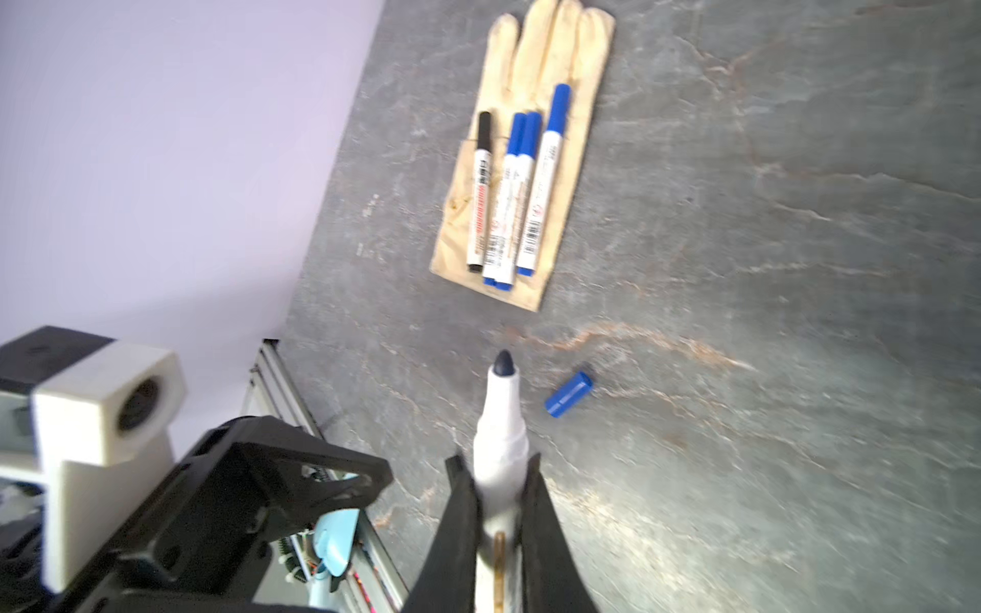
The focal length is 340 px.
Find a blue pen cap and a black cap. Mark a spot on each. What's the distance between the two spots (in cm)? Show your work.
Blue pen cap: at (533, 120), depth ~ 27.7 cm
Black cap: at (485, 116), depth ~ 31.3 cm
Gap in the image plane ~ 4.4 cm
Depth gap = 31.3 - 27.7 = 3.6 cm
Distance = sqrt(gap in the image plane**2 + depth gap**2) = sqrt(4.4**2 + 3.6**2) = 5.7 cm
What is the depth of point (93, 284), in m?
0.46
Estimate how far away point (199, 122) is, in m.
0.47
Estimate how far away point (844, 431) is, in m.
0.16
